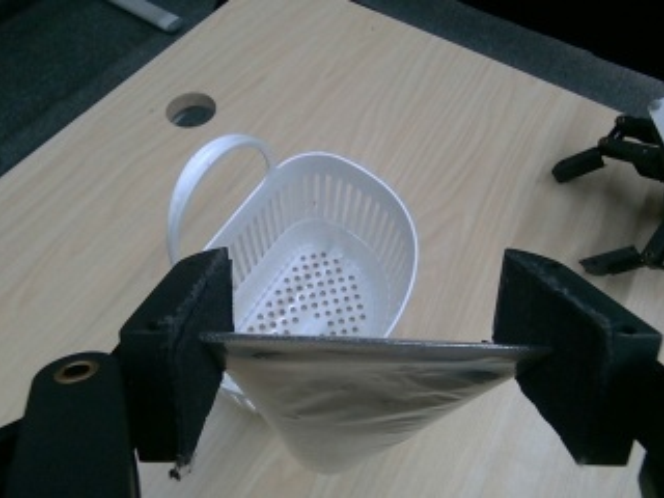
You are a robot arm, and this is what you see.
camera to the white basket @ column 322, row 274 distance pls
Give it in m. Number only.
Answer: 0.360
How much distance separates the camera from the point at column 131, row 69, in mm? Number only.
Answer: 1445
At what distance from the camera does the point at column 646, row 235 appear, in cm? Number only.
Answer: 40.1
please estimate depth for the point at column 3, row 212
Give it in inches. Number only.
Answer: 14.9
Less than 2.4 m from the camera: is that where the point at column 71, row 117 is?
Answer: Yep.
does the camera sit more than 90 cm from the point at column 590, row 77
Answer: Yep.
